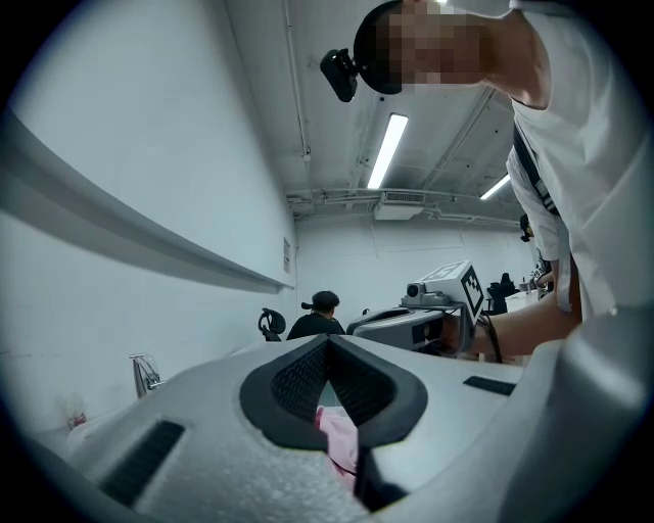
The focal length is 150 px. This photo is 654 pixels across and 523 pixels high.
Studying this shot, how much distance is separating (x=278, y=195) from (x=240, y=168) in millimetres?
1151

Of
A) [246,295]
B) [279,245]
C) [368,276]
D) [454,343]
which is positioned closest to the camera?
[454,343]

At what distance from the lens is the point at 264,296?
1.818 meters

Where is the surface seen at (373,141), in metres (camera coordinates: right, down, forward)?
(0.712, -1.827, 1.979)

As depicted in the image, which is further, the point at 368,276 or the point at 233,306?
the point at 368,276

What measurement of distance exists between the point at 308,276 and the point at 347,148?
239.7 centimetres

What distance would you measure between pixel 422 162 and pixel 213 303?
3.586 m

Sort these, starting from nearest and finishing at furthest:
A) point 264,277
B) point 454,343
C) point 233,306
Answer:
1. point 454,343
2. point 233,306
3. point 264,277

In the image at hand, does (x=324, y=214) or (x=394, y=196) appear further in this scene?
(x=324, y=214)

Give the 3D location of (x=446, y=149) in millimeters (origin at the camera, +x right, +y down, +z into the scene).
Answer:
(2064, -1928, 1946)

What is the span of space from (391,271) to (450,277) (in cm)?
326.6

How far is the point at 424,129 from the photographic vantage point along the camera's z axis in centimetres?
167.7

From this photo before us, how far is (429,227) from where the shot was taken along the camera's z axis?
11.244ft

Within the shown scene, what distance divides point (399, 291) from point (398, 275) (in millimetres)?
351

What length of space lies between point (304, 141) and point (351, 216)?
7.003 ft

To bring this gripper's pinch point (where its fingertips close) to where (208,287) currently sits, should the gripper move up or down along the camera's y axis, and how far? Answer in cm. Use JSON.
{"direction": "down", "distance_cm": 13.0}

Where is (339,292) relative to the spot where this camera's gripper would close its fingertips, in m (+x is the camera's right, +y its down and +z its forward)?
(0.247, 0.591, 2.934)

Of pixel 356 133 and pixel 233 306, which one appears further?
pixel 356 133

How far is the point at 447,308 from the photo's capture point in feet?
0.447

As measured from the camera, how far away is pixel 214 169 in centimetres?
74.5

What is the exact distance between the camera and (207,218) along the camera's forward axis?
2.390 ft

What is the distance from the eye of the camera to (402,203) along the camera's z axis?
9.265ft

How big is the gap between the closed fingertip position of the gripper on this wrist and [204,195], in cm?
98.8

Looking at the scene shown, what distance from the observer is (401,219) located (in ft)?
10.888

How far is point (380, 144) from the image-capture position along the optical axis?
5.038 ft

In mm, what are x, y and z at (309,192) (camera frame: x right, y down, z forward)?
(-317, -1211, 2614)

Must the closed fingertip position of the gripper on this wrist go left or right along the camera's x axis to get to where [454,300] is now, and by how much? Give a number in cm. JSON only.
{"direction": "right", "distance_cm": 14.0}
